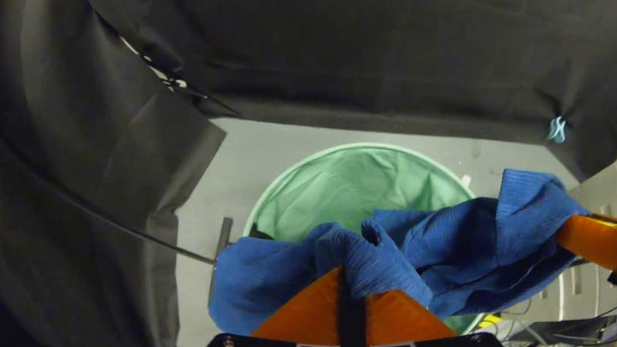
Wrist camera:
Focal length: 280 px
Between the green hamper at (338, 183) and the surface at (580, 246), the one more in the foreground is the surface at (580, 246).
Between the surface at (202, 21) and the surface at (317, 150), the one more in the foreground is the surface at (202, 21).
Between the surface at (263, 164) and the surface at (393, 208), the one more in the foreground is the surface at (393, 208).
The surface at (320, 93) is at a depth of 85.8 centimetres.
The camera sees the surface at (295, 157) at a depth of 95.1 centimetres.
